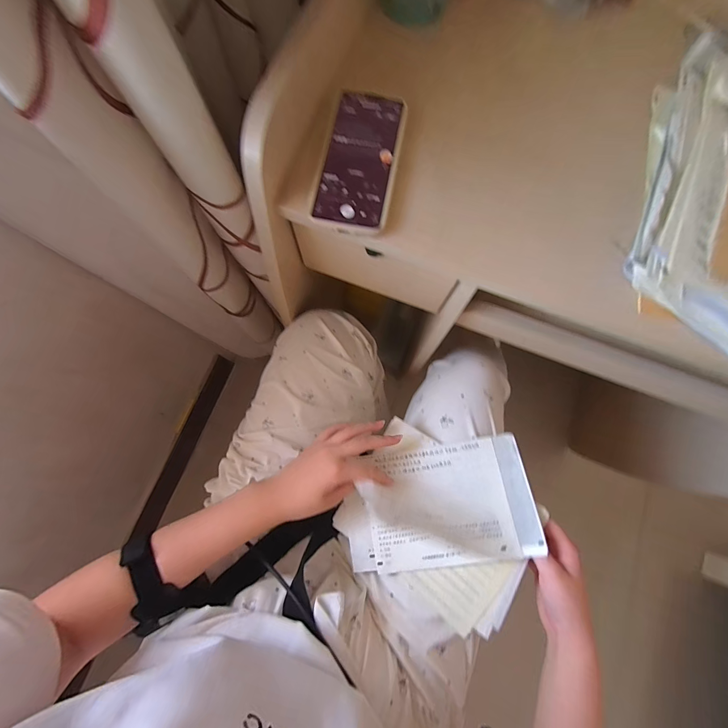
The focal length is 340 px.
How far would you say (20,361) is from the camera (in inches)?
18.66

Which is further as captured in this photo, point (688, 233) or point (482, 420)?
point (482, 420)

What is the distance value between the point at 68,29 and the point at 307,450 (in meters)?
0.399

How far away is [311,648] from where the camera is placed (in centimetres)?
29.9

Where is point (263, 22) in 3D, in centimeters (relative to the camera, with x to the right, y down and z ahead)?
(-11.6, -39.4, 38.6)

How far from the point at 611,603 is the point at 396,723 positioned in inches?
43.81

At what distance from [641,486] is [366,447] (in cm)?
109.3

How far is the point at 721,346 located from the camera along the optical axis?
12.35 inches

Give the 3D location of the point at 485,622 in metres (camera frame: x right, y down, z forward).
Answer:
(0.130, 0.275, 0.357)

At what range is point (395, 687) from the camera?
0.334m

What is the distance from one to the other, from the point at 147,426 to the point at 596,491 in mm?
1353

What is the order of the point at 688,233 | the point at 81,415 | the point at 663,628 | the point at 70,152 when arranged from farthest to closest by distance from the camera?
1. the point at 663,628
2. the point at 81,415
3. the point at 688,233
4. the point at 70,152

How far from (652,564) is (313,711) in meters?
1.220

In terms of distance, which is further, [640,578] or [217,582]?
[640,578]

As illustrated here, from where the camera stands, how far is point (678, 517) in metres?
0.962

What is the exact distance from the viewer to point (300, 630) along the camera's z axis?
0.308m

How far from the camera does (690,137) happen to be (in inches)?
13.13

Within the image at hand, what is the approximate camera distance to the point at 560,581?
0.342 m

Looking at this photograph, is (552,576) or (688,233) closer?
(688,233)

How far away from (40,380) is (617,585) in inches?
60.62

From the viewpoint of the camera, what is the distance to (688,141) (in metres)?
0.333

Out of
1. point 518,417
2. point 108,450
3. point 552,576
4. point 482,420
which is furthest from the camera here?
point 518,417

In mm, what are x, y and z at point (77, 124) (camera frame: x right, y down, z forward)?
(-226, -189, 264)
